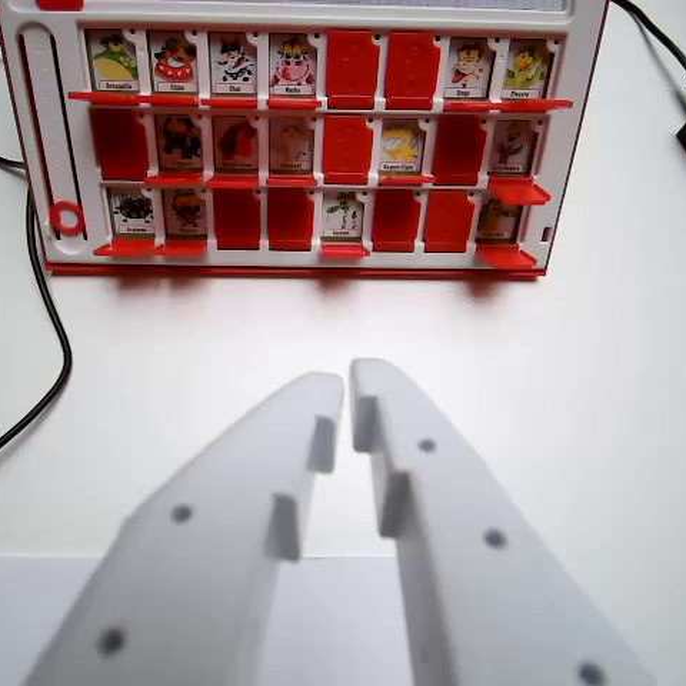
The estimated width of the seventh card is 2.3 cm.
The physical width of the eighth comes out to 2.4 cm.
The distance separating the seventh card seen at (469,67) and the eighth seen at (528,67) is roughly 3.1 cm.
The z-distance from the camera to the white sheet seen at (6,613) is 22.5 cm.
